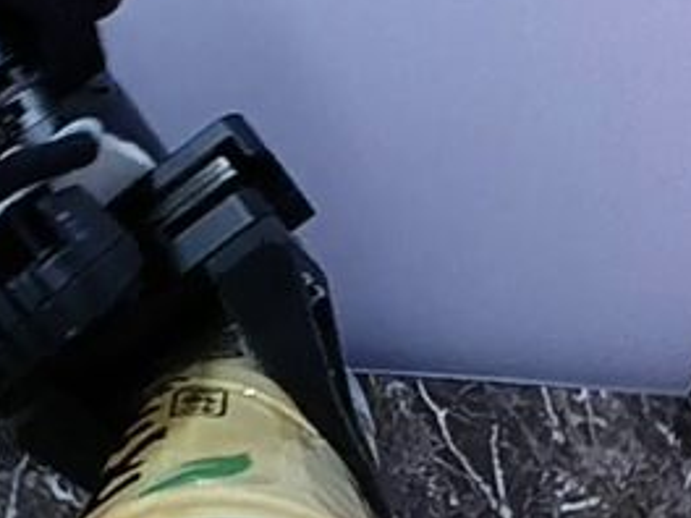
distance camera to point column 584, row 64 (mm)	639
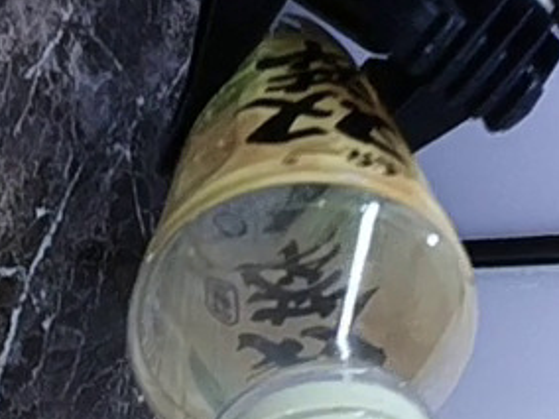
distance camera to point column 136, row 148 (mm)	486
